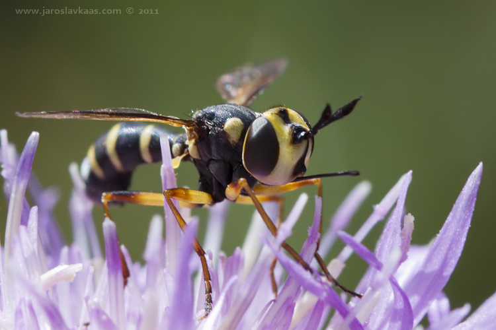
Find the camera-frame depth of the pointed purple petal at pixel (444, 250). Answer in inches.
1.1 in
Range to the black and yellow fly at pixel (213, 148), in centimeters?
3.5 cm
